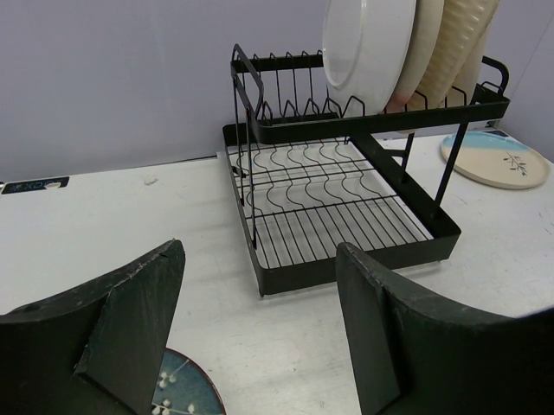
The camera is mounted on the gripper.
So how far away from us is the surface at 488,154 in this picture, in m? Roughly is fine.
0.72

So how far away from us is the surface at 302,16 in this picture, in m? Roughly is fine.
0.61

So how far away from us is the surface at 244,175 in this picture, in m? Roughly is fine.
0.64

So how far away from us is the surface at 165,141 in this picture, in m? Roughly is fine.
0.70

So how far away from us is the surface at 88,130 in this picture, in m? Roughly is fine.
0.64

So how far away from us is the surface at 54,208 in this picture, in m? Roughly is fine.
0.58

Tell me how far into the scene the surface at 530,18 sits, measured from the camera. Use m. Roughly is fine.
0.71

